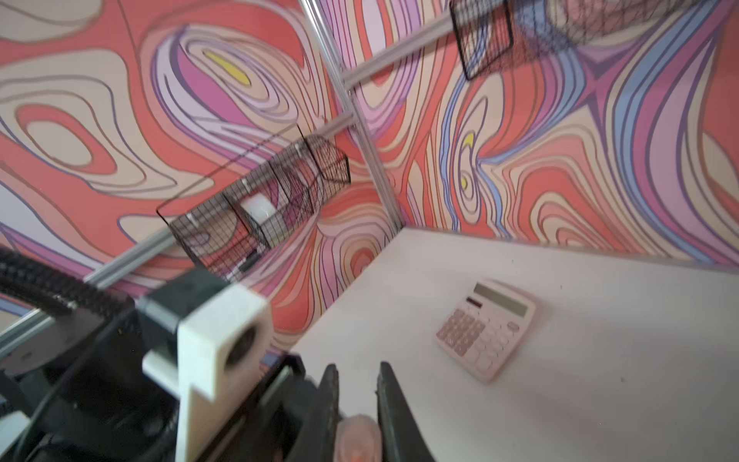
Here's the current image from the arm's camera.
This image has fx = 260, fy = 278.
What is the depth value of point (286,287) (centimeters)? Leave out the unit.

70.4

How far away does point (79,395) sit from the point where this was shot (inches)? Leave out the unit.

5.4

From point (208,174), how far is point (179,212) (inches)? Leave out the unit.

3.7

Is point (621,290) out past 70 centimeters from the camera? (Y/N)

N

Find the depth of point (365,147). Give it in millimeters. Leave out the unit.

799

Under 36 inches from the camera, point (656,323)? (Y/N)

Y

